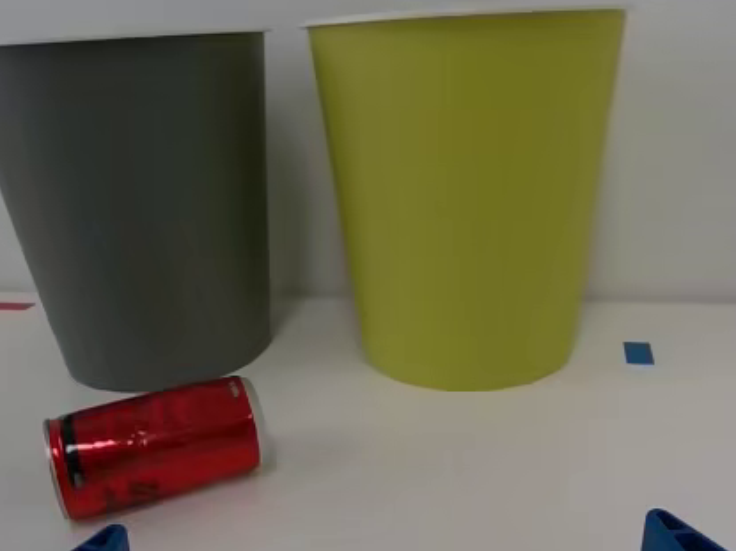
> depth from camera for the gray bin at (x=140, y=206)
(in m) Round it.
0.43 m
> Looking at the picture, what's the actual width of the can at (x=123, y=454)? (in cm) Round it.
5 cm
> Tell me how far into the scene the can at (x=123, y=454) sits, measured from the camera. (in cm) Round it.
34 cm
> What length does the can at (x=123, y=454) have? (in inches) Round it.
4 in
